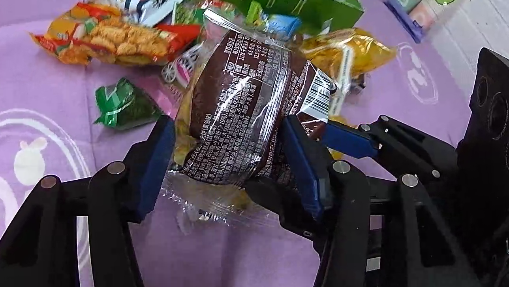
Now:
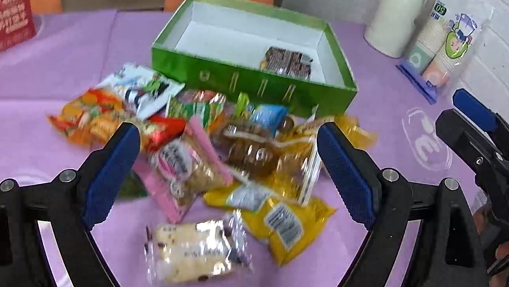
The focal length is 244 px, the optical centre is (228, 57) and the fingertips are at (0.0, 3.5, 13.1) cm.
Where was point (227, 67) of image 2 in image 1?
out of view
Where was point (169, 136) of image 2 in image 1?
[184, 43]
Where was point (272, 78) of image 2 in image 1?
out of view
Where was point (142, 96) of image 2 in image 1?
[146, 3]
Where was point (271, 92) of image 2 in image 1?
[281, 4]
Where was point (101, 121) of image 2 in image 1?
[105, 28]
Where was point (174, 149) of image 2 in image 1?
[197, 52]
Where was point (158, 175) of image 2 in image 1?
[176, 87]
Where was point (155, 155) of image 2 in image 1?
[171, 65]
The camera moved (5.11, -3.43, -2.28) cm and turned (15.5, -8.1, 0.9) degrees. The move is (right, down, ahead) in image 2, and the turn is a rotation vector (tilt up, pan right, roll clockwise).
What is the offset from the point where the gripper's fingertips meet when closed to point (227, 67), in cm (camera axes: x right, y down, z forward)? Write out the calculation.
In image 1: out of view, so can't triangulate
Depth by eye ≈ 29.2 cm
Right of the camera = (x - centre x) × depth / focal length = (227 - 228) × 29.2 / 244 = -0.1 cm
Down from the camera = (y - centre y) × depth / focal length = (67 - 57) × 29.2 / 244 = 1.2 cm
From the fingertips = (right, down, depth) - fingertips = (-0.1, 1.2, 29.2) - (0.0, 3.5, 13.1) = (-0.1, -2.3, 16.1) cm
Between the fingers? no
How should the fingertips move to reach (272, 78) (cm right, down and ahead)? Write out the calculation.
In image 1: out of view, so can't triangulate
Depth by eye ≈ 29.2 cm
Right of the camera = (x - centre x) × depth / focal length = (272 - 228) × 29.2 / 244 = 5.3 cm
Down from the camera = (y - centre y) × depth / focal length = (78 - 57) × 29.2 / 244 = 2.5 cm
From the fingertips = (right, down, depth) - fingertips = (5.3, 2.5, 29.2) - (0.0, 3.5, 13.1) = (5.3, -1.0, 16.1) cm
Between the fingers? no
